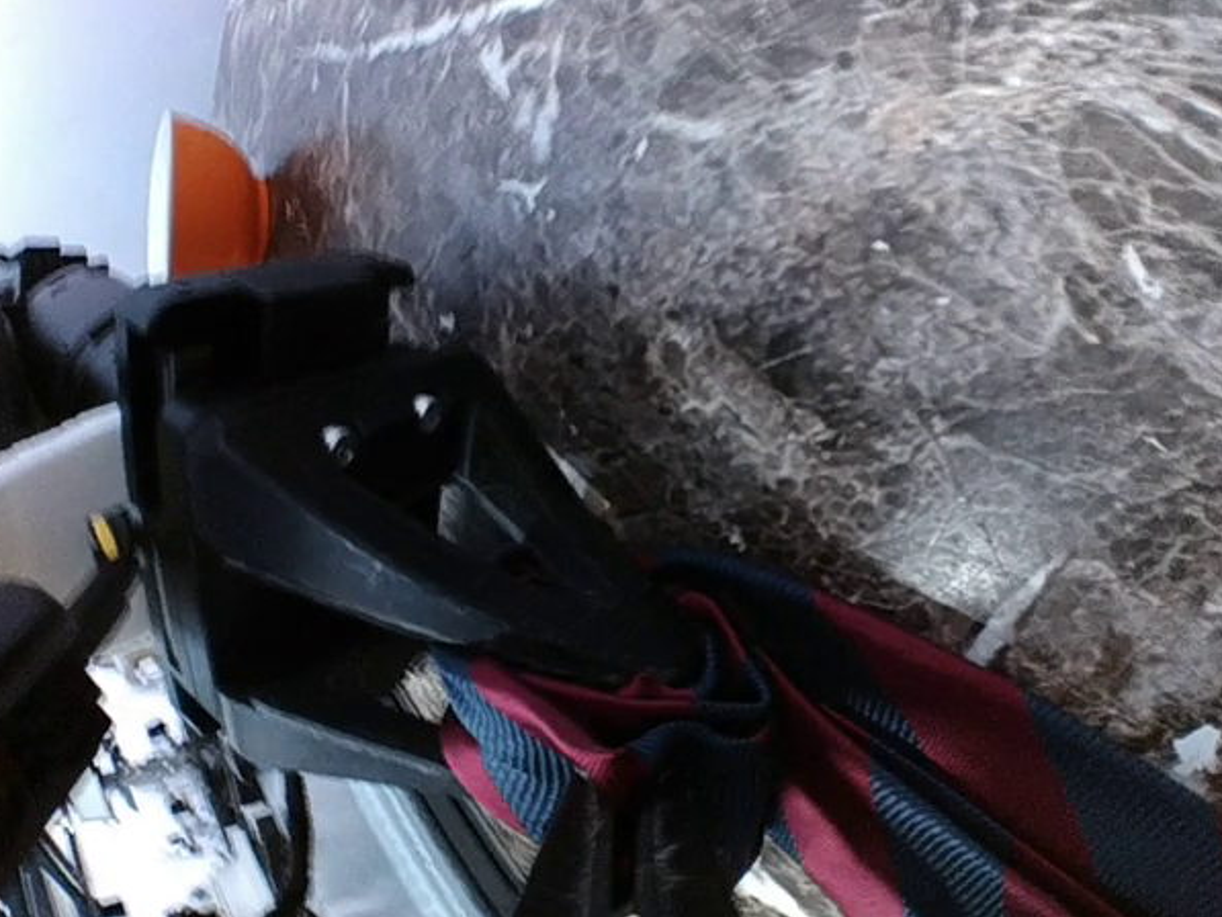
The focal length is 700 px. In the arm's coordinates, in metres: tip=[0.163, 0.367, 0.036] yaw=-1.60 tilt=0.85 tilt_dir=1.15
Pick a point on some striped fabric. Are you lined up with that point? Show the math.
Striped fabric: pixel (938, 799)
Where the gripper would land, going straight down: (749, 724)
Gap right in the image ≈ 0.038 m
Gap up in the image ≈ 0.004 m
Image right, in the arm's axes = (cos(yaw), sin(yaw)) = (cos(-1.60), sin(-1.60)) = (-0.029, -1.000)
Image up, in the arm's axes = (-sin(yaw), cos(yaw)) = (1.000, -0.029)
Move = gap right × image right + gap up × image up = 0.038 × (-0.029, -1.000) + 0.004 × (1.000, -0.029) = (0.003, -0.038) m
New position = tip + move = (0.163, 0.367) + (0.003, -0.038) = (0.166, 0.329) m
Distance to move = √(0.003² + (-0.038)²) = 0.038 m
Lined up (within 0.02 m)? 0.038 ≥ 0.02, so no
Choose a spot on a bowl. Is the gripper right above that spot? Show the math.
Bowl: pixel (211, 205)
Where the gripper would land, going straight down: (749, 724)
Gap right in the image ≈ -0.276 m
Gap up in the image ≈ 0.133 m
Image right, in the arm's axes = (cos(yaw), sin(yaw)) = (cos(-1.60), sin(-1.60)) = (-0.029, -1.000)
Image up, in the arm's axes = (-sin(yaw), cos(yaw)) = (1.000, -0.029)
Move = gap right × image right + gap up × image up = -0.276 × (-0.029, -1.000) + 0.133 × (1.000, -0.029) = (0.141, 0.272) m
New position = tip + move = (0.163, 0.367) + (0.141, 0.272) = (0.304, 0.639) m
Distance to move = √(0.141² + 0.272²) = 0.306 m
Lined up (within 0.02 m)? 0.306 ≥ 0.02, so no
